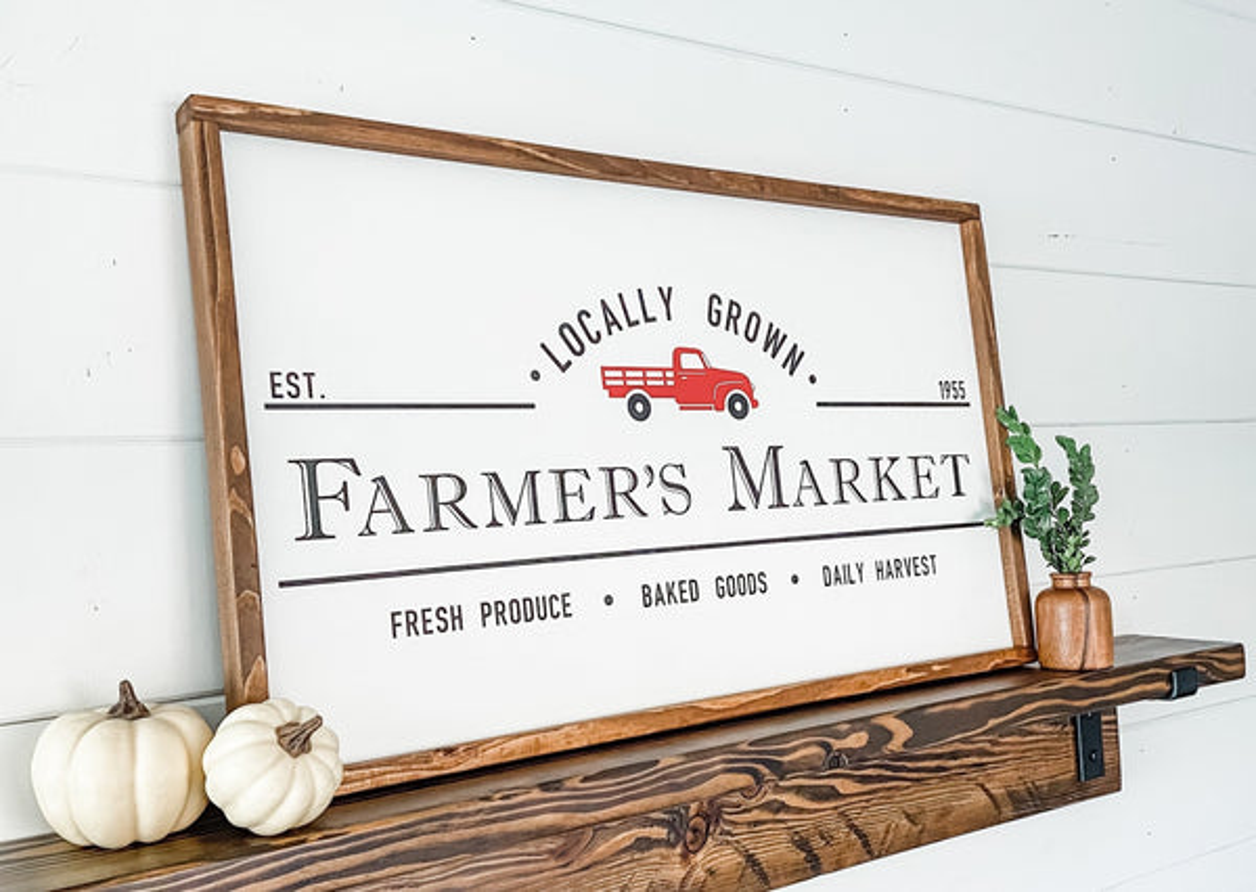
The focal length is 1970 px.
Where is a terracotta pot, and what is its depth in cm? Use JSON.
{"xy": [1074, 625], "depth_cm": 153.1}
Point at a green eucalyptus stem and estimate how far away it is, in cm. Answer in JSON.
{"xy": [1049, 497], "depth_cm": 156.3}
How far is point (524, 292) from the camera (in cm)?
136.1
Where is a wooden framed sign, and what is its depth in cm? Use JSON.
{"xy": [580, 436], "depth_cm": 137.2}
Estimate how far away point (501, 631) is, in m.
1.311
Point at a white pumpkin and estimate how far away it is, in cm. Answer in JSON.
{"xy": [122, 771], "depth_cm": 111.5}
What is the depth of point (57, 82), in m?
1.236
